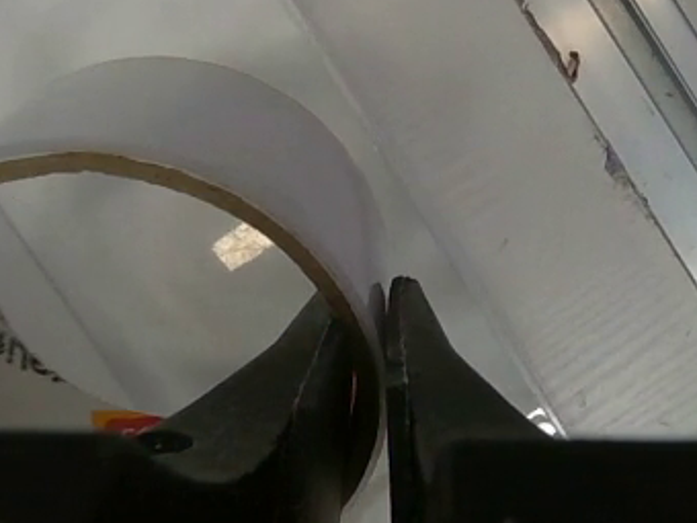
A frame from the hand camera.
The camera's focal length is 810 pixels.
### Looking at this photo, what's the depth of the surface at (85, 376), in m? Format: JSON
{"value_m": 0.212}

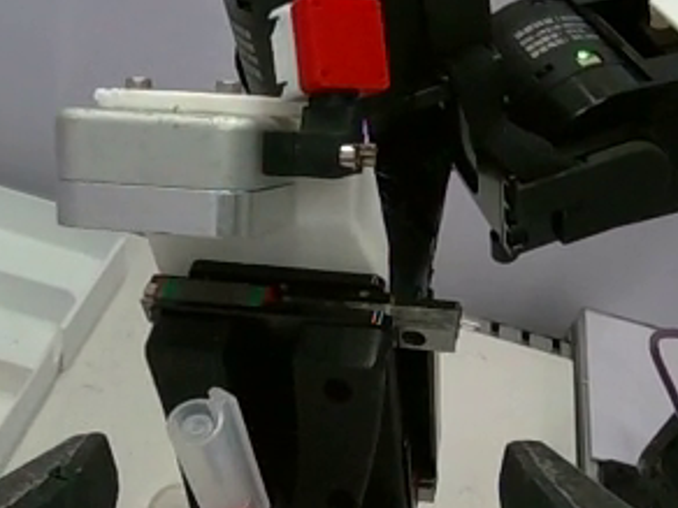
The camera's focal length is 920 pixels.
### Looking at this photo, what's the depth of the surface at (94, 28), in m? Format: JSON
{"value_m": 0.773}

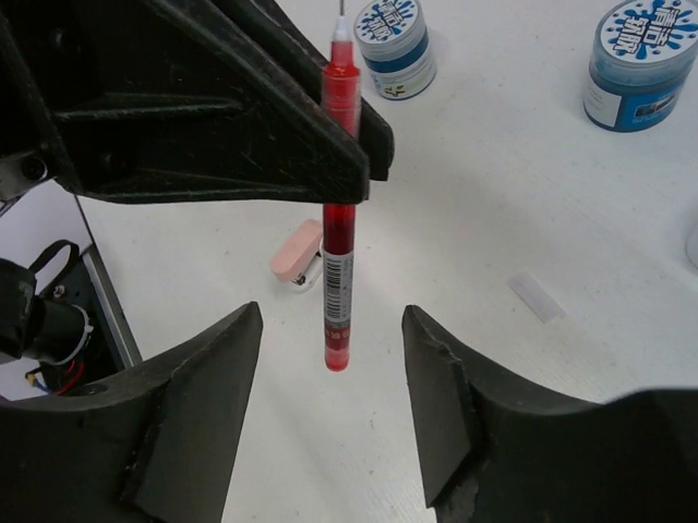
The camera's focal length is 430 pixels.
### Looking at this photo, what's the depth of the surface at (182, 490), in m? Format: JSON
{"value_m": 0.082}

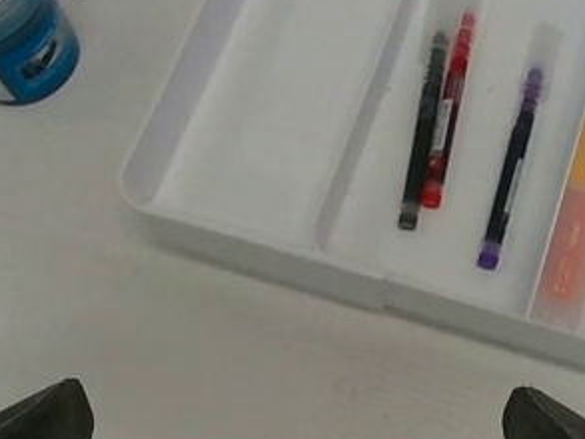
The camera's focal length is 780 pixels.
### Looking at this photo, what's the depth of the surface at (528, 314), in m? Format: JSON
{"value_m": 0.335}

